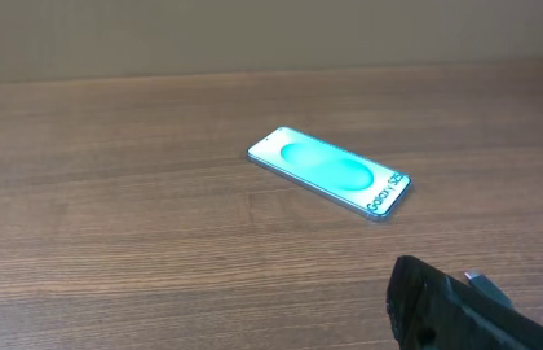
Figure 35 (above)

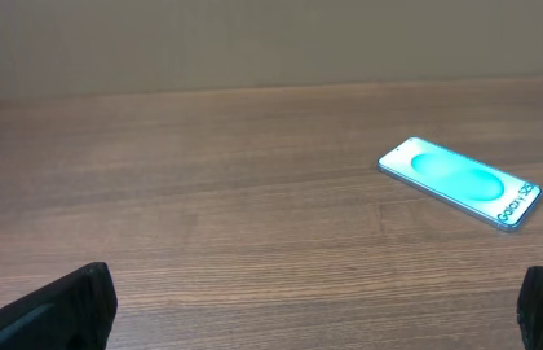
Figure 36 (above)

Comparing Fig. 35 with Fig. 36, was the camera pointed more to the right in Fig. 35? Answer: yes
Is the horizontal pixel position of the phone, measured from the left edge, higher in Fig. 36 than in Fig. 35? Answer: yes
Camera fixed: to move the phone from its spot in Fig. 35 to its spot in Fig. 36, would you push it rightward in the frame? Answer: yes
